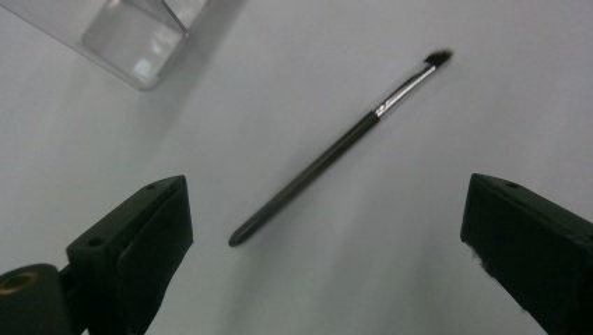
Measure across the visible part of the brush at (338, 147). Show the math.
True size ≈ 16.0 cm
Edges: (230, 245), (447, 49)
Apparent size = sqrt((447 - 230)^2 + (245 - 49)^2) = 292 px
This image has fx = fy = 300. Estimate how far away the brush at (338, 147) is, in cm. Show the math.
Distance from the camera = focal length * true size / apparent size = 300 * 16.0 / 292 = 16.4 cm
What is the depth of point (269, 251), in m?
0.161
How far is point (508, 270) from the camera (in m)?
0.078
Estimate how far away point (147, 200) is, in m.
0.076
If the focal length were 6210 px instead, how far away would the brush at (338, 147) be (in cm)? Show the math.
Distance from the camera = focal length * true size / apparent size = 6210 * 16.0 / 292 = 340.3 cm
